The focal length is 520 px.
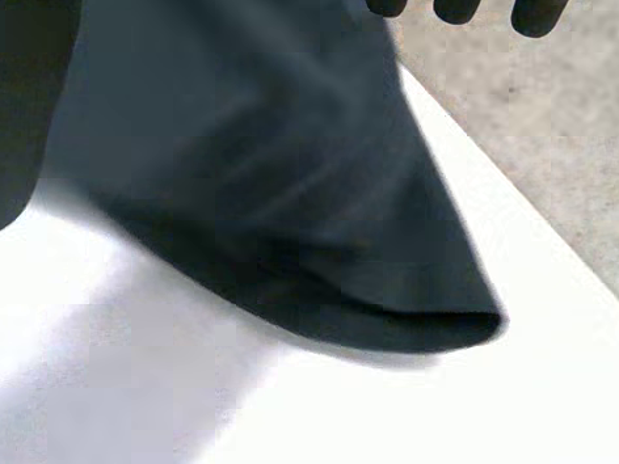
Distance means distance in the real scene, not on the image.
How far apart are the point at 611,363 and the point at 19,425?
499 millimetres

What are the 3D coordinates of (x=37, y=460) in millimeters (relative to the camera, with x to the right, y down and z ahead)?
(-87, 73, 166)

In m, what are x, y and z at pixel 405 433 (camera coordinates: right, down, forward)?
(0.049, 0.103, 0.273)

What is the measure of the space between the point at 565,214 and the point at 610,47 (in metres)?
0.199

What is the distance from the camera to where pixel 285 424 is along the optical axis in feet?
0.757

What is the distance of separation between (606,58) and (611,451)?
41.5 cm

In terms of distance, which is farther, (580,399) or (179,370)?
(580,399)

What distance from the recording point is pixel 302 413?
0.240 meters

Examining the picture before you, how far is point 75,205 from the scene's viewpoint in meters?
0.230

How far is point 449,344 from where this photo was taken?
34.2 centimetres

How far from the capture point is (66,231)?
220mm

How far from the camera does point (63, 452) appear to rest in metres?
0.172

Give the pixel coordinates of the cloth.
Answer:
[274, 174]

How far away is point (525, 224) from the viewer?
592 millimetres

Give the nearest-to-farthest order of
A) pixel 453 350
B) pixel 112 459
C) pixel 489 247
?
pixel 112 459, pixel 453 350, pixel 489 247

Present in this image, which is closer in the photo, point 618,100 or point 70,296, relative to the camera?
point 70,296

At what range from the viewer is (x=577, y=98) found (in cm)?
60.0

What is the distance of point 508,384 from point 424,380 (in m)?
0.086
